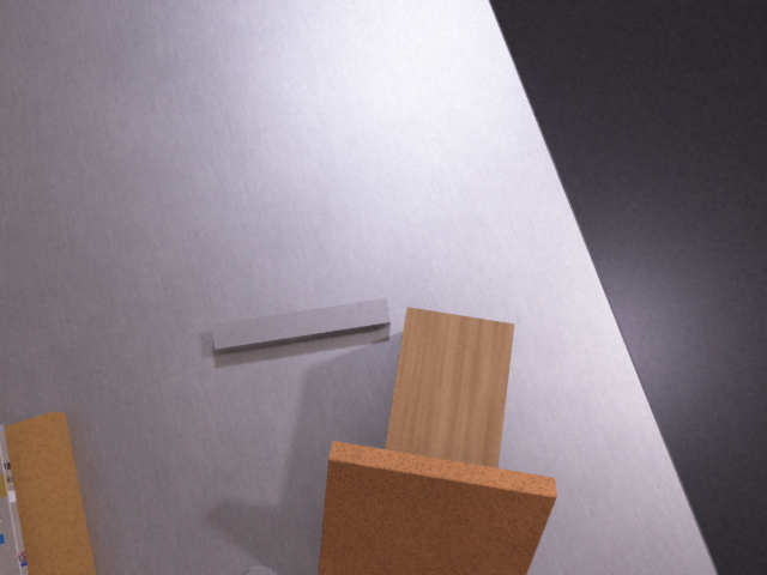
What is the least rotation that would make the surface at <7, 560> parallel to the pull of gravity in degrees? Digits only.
80
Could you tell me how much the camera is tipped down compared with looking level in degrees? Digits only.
76
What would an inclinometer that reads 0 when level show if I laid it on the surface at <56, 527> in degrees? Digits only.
0
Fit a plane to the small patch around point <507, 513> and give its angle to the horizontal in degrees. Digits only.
47
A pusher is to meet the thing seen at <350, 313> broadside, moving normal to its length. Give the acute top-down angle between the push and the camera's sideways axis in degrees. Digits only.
81
